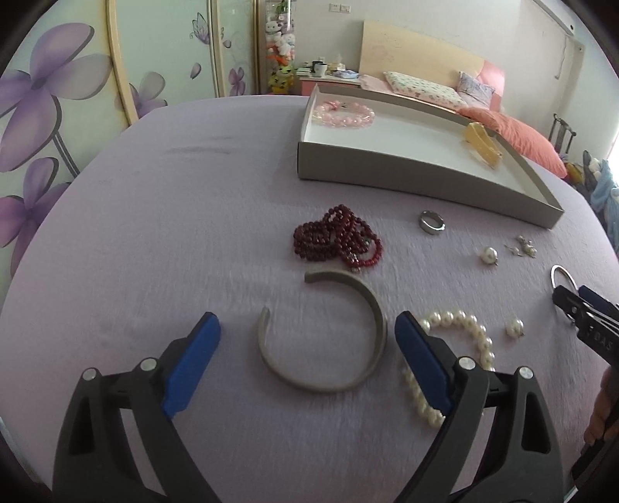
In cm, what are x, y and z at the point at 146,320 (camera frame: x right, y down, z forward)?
(-9.7, 4.0, 11.3)

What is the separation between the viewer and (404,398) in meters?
0.096

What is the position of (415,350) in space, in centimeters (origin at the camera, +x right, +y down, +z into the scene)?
(4.6, 4.2, 8.9)

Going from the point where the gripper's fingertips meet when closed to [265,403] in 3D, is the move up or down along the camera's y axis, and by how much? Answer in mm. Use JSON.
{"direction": "down", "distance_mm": 36}

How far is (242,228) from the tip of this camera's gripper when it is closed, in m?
0.073

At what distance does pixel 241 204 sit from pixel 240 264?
5.4 centimetres

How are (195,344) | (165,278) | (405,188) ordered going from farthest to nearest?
(405,188) → (165,278) → (195,344)

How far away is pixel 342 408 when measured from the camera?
9.5cm

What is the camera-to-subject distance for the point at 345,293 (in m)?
0.131

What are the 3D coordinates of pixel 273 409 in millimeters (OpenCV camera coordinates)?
(-16, 73, 93)

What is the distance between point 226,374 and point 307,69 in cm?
209.0

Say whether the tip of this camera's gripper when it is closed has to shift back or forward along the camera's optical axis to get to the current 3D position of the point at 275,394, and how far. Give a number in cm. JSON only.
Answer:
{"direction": "back", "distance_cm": 3.3}

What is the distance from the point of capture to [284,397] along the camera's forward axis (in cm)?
9.7

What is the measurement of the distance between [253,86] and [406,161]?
2082 millimetres

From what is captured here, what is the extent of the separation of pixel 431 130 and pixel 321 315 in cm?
32.1

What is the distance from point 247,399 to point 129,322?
0.087 metres

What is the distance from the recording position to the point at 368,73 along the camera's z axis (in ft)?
5.115

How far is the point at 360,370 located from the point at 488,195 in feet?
0.625

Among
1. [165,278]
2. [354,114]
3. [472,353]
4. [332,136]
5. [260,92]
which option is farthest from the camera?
[260,92]

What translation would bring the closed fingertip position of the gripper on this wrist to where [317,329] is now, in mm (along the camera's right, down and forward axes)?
(5, 5, -12)

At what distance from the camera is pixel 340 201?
176 millimetres

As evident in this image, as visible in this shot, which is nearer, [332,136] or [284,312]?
[284,312]

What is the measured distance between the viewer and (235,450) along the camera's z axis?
78 mm

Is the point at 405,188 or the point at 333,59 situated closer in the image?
the point at 405,188

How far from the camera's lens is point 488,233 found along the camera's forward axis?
16.8 cm

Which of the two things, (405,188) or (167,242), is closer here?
(167,242)

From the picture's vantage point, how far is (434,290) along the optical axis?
0.134 m
